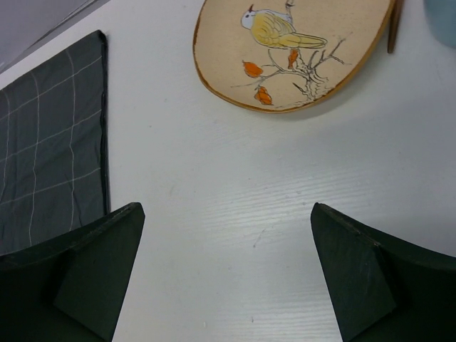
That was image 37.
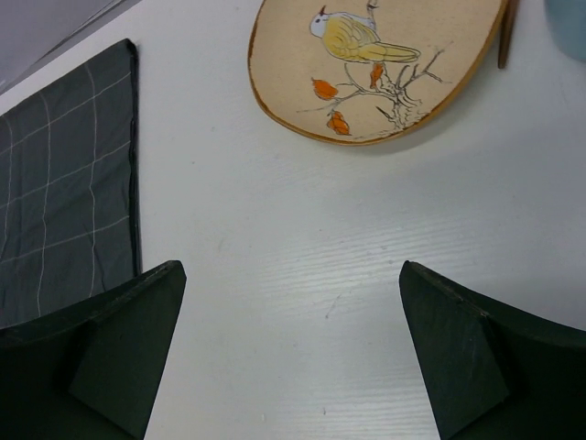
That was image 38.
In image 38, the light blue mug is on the right.
